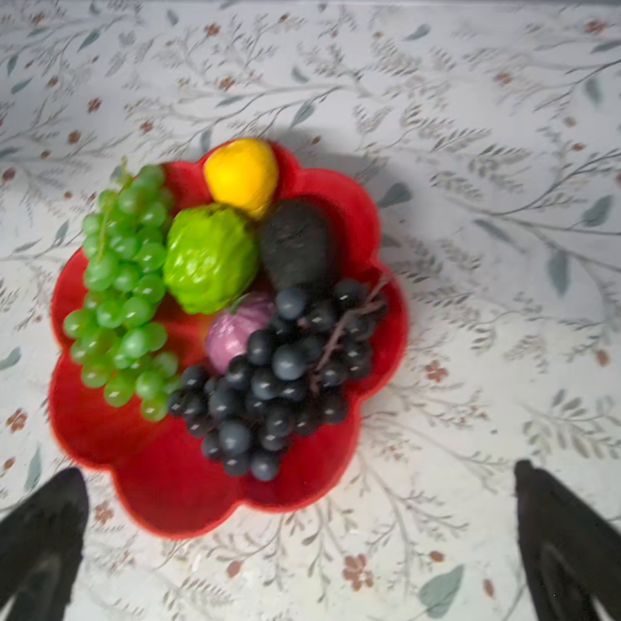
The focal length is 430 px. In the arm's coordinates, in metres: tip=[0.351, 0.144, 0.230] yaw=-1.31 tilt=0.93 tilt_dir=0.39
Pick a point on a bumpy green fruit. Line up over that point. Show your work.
Bumpy green fruit: at (209, 257)
Going straight down, the gripper lands at: (357, 478)
Gap right in the picture ≈ -0.088 m
Gap up in the picture ≈ 0.126 m
Picture right, in the arm's axes = (cos(yaw), sin(yaw)) = (cos(-1.31), sin(-1.31)) = (0.258, -0.966)
Picture up, in the arm's axes = (-sin(yaw), cos(yaw)) = (0.966, 0.258)
Move = gap right × picture right + gap up × picture up = -0.088 × (0.258, -0.966) + 0.126 × (0.966, 0.258) = (0.099, 0.118) m
Target = tip + move = (0.351, 0.144) + (0.099, 0.118) = (0.450, 0.262) m
Distance to move = √(0.099² + 0.118²) = 0.154 m
Lined up already (within 0.02 m)? 0.154 ≥ 0.02, so no
